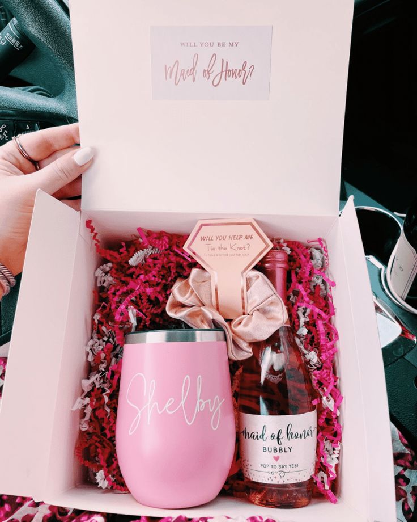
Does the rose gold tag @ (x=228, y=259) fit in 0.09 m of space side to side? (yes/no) yes
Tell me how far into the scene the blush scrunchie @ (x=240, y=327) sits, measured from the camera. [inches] roughly 16 in
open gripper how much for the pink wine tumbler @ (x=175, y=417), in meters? roughly 0.08 m
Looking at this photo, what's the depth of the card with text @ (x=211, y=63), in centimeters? roughly 40 cm
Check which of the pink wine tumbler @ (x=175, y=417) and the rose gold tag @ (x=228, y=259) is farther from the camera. the rose gold tag
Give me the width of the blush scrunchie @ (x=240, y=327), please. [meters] roughly 0.09 m
